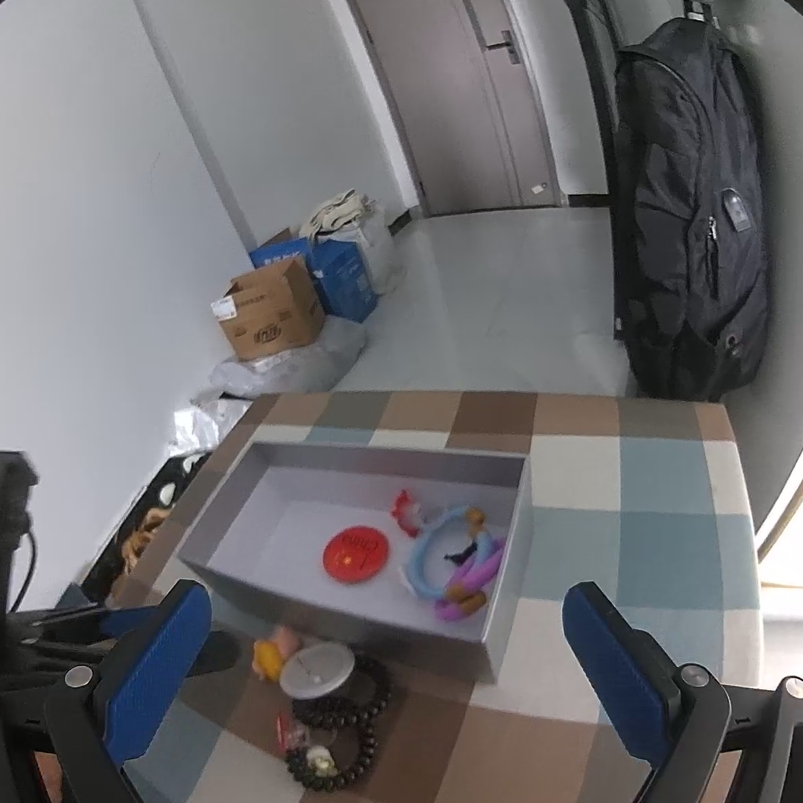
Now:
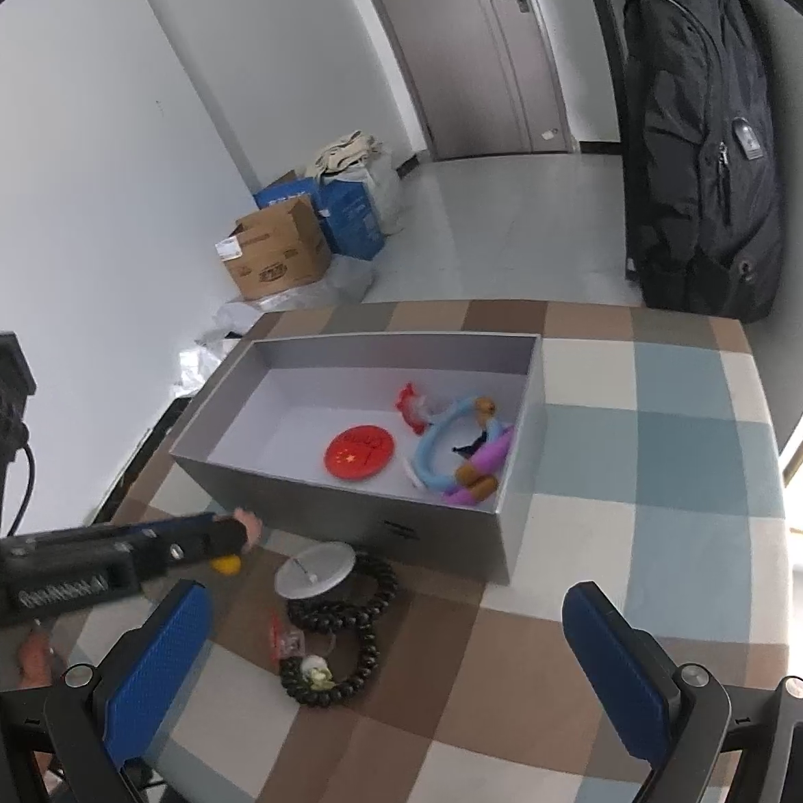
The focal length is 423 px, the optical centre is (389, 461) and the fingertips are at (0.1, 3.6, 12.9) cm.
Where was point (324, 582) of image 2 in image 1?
[326, 684]
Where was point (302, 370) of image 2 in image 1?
[300, 470]
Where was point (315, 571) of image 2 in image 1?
[318, 672]
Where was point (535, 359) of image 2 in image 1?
[524, 474]
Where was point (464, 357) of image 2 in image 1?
[455, 470]
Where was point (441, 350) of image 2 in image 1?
[434, 464]
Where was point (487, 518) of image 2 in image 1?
[475, 644]
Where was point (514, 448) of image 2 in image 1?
[503, 569]
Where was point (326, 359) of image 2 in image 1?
[322, 463]
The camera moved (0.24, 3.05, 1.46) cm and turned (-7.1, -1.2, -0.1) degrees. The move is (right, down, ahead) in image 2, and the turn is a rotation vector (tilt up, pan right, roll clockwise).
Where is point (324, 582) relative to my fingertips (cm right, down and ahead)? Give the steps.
In image 1: (326, 684)
Lens distortion: too large to triangulate
Depth ≈ 18.3 cm
Right of the camera ≈ -2.9 cm
Down from the camera ≈ 5.4 cm
From the fingertips = (right, down, depth) - fingertips = (-2.9, 5.4, 18.3) - (0.1, 3.6, 12.9) = (-3.0, 1.8, 5.4) cm
Is that point where the fingertips would close? no
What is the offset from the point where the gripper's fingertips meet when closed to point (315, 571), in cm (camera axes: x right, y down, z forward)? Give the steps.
In image 1: (318, 672)
Lens distortion: too large to triangulate
Depth ≈ 19.5 cm
Right of the camera ≈ -3.5 cm
Down from the camera ≈ 5.2 cm
From the fingertips = (right, down, depth) - fingertips = (-3.5, 5.2, 19.5) - (0.1, 3.6, 12.9) = (-3.6, 1.6, 6.6) cm
Is that point where the fingertips would close? no
